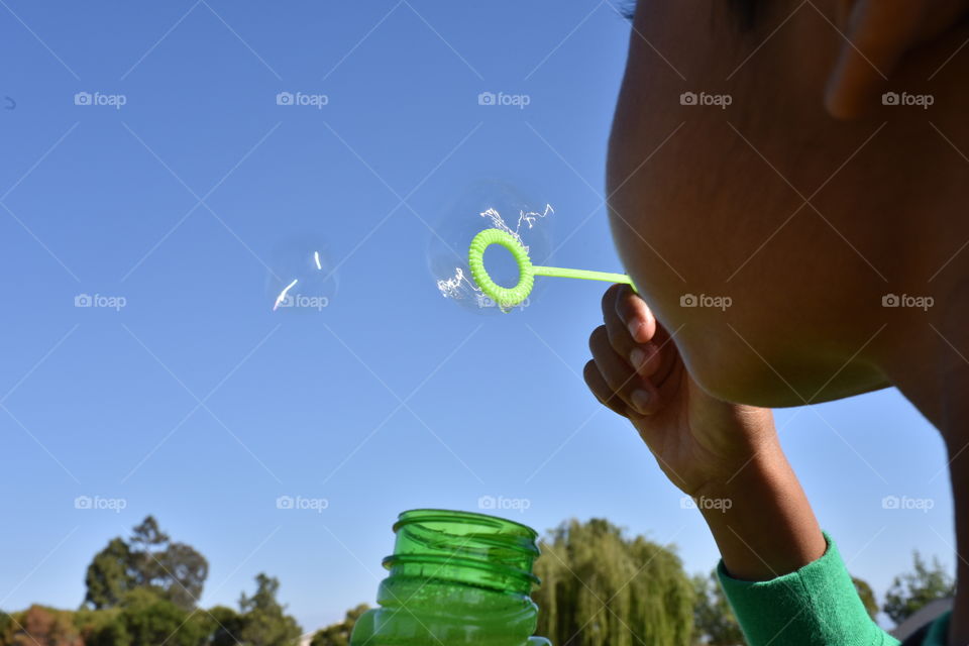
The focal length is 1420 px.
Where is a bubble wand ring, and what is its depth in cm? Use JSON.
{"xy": [522, 270], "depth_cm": 59.5}
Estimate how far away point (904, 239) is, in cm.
31.3
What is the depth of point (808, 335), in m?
0.33
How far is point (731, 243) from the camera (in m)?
0.34
